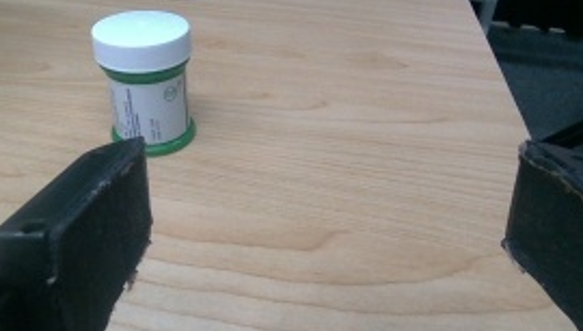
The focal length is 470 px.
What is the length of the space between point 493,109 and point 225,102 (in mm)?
152

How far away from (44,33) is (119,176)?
28.8 centimetres

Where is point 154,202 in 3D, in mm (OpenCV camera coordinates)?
(-55, 15, 189)

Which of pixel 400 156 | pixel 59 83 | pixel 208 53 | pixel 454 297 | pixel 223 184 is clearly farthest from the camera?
pixel 208 53

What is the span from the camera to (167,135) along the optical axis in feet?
0.691

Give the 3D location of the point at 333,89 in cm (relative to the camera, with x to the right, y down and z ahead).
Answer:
(2.5, -4.4, 27.4)

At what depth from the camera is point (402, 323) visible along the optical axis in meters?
0.152

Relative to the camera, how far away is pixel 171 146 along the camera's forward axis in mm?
213

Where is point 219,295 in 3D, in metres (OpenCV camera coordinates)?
(-0.024, 0.043, 0.157)

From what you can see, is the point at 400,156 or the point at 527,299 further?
the point at 400,156

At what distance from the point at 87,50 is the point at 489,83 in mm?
257

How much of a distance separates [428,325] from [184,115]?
133mm

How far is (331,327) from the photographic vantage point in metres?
0.150

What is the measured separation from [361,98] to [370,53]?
66mm

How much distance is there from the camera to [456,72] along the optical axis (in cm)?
30.2

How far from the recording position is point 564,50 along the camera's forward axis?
1.854m

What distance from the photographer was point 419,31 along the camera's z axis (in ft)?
1.167

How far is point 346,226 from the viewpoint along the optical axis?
0.186 meters

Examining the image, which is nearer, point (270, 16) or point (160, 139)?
point (160, 139)

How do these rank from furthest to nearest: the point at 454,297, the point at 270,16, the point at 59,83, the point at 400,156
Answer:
the point at 270,16 → the point at 59,83 → the point at 400,156 → the point at 454,297

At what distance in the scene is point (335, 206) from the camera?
19.4cm

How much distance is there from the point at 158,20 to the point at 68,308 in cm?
16.1
